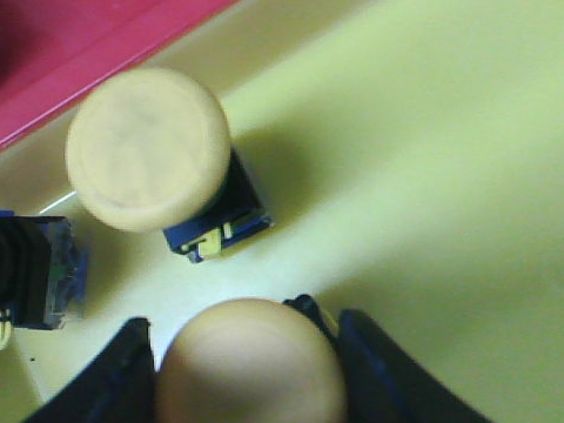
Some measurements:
which closer to hand, the yellow tray @ (417,86) or the red tray @ (75,8) ... the yellow tray
